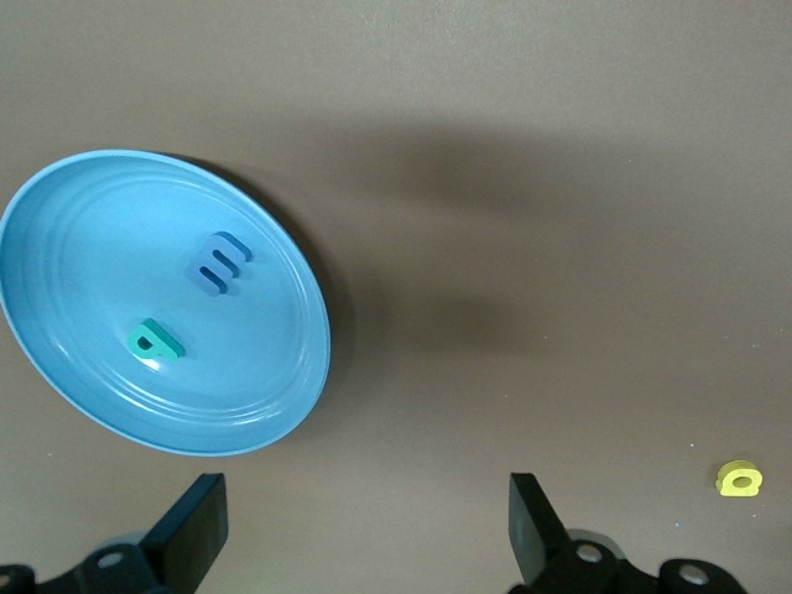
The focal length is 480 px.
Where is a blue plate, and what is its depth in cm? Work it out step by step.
Location: (74, 199)
Edges: (17, 193), (308, 411)
Span in pixels = sqrt((308 - 17)^2 + (411 - 193)^2) = 364 px
True span: about 19.4 cm
Distance from the camera = focal length * true span / span in pixels = 480 * 19.4 / 364 = 25.6 cm
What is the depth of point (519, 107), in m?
0.234
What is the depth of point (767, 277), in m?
0.260
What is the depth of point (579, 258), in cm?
26.4
